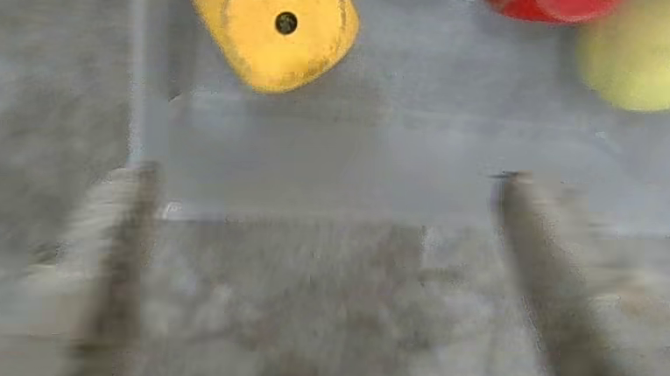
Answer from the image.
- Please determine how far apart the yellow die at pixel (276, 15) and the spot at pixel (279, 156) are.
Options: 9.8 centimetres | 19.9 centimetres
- 9.8 centimetres
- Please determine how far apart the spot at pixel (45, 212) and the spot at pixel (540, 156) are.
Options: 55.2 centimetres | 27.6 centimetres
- 27.6 centimetres
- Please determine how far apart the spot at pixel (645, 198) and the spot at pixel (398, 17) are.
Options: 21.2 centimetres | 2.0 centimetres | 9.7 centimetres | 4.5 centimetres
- 21.2 centimetres
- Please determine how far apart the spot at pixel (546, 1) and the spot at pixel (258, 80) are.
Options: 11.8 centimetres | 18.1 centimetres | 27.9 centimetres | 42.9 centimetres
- 11.8 centimetres
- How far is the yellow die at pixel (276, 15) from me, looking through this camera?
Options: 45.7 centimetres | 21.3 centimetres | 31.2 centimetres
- 21.3 centimetres
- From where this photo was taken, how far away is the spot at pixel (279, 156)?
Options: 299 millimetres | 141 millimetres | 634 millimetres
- 299 millimetres
